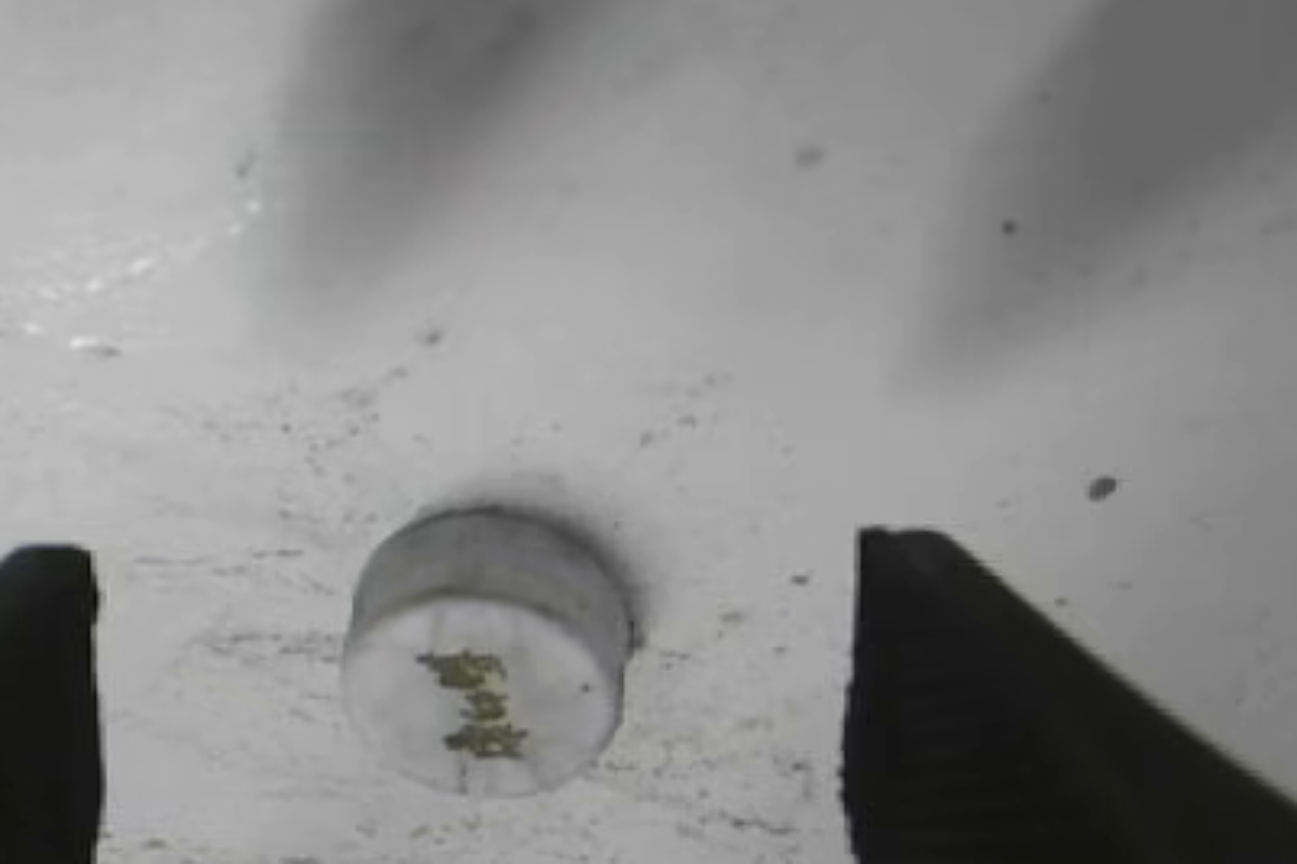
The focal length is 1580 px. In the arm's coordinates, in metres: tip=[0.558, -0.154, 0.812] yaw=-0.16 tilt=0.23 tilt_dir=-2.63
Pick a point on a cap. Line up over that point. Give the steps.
Cap: pixel (486, 642)
Where the gripper would land: (540, 389)
Error right in the picture ≈ -0.003 m
Error up in the picture ≈ -0.023 m
Picture right, in the arm's axes = (cos(yaw), sin(yaw)) = (cos(-0.16), sin(-0.16)) = (0.987, -0.159)
Picture up, in the arm's axes = (-sin(yaw), cos(yaw)) = (0.159, 0.987)
Move = error right × picture right + error up × picture up = -0.003 × (0.987, -0.159) + (-0.023) × (0.159, 0.987) = (-0.007, -0.022) m
Target = tip + move = (0.558, -0.154) + (-0.007, -0.022) = (0.551, -0.176) m
Length of the move = √((-0.007)² + (-0.022)²) = 0.023 m
Lined up before moving (within 0.02 m)? 0.023 ≥ 0.02, so no
